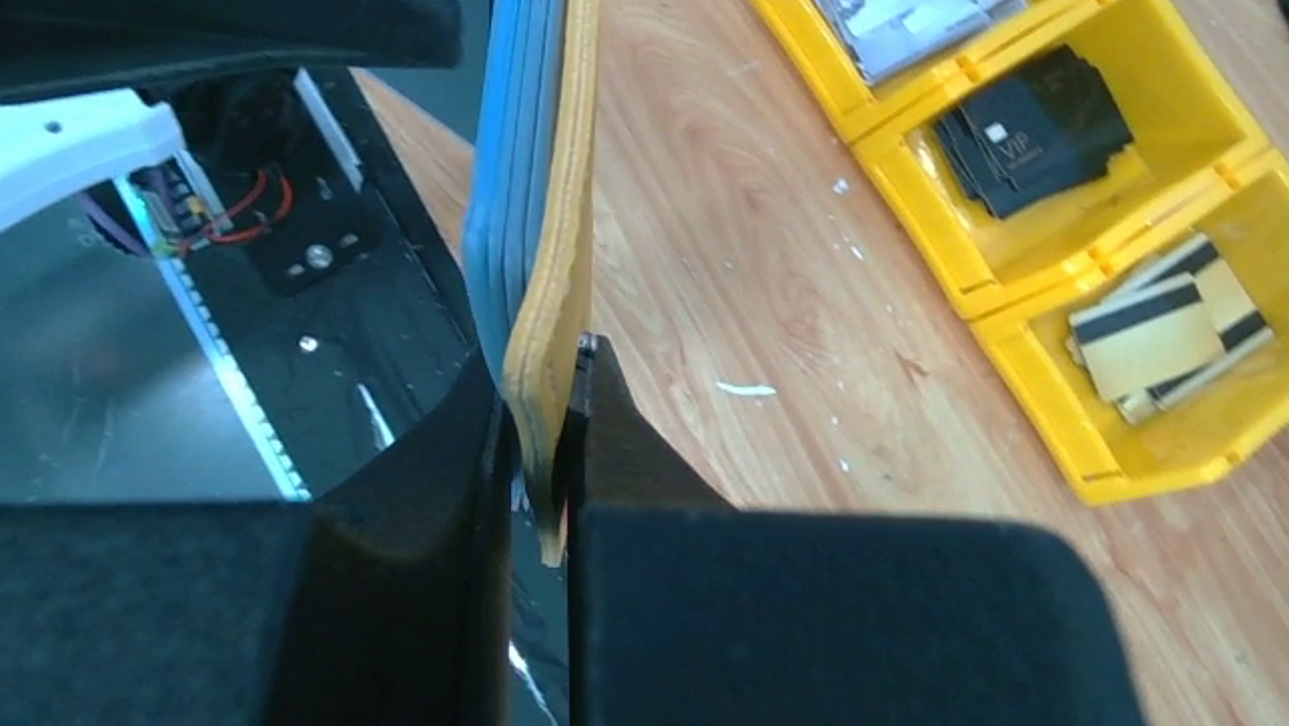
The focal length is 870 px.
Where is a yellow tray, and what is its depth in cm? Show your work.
Pixel: (1199, 179)
Endpoints: (924, 258), (1204, 54)
Size in the image = √((1204 − 924)² + (258 − 54)²) = 346 px
True size ≈ 18.5 cm
Distance from the camera = focal length × true size ÷ size in the image = 870 × 18.5 ÷ 346 = 46.5 cm
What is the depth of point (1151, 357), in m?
0.504
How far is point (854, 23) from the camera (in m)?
0.522
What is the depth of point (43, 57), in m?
0.129
